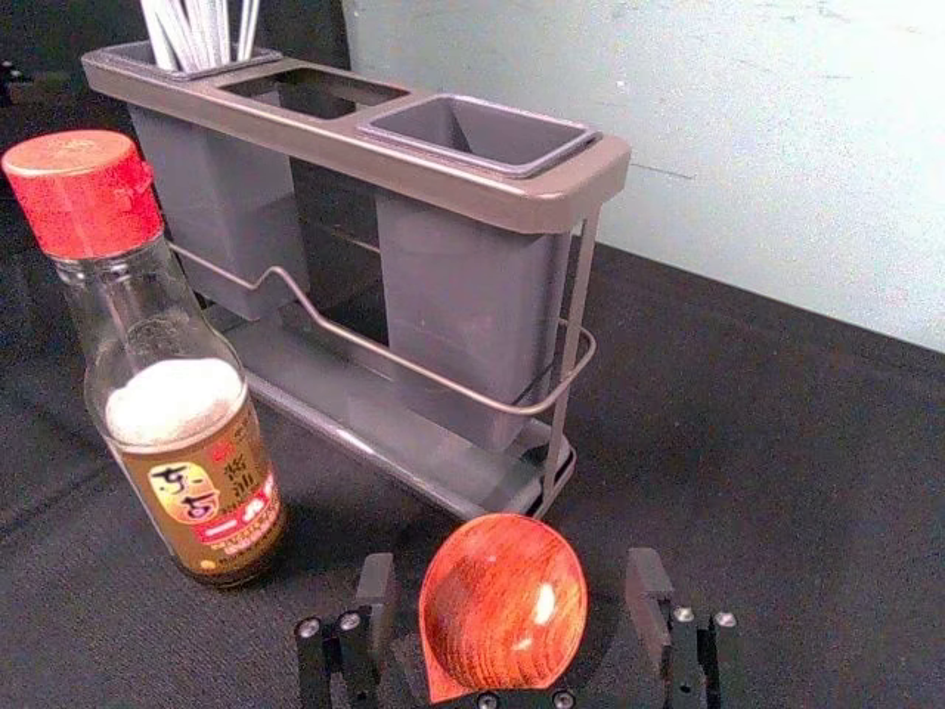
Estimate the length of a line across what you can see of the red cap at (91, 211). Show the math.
Physical size: about 3.4 cm
Edges: (64, 131), (106, 256)
Apparent size = sqrt((106 - 64)^2 + (256 - 131)^2) = 132 px
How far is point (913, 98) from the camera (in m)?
0.549
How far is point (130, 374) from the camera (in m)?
0.165
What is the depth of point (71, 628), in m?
0.220
